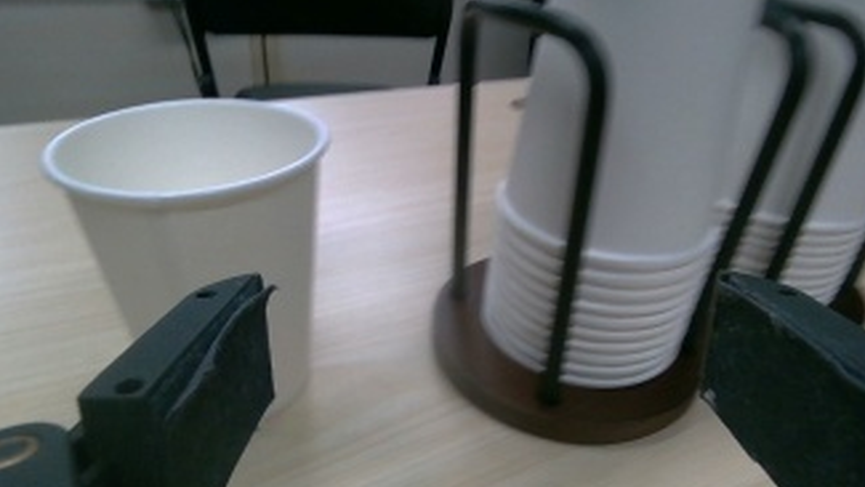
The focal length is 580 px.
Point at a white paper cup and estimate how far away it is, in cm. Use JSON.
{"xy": [184, 174], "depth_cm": 20.0}
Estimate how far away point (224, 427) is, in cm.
8.0
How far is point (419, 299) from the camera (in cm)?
26.0
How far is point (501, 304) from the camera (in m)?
0.208
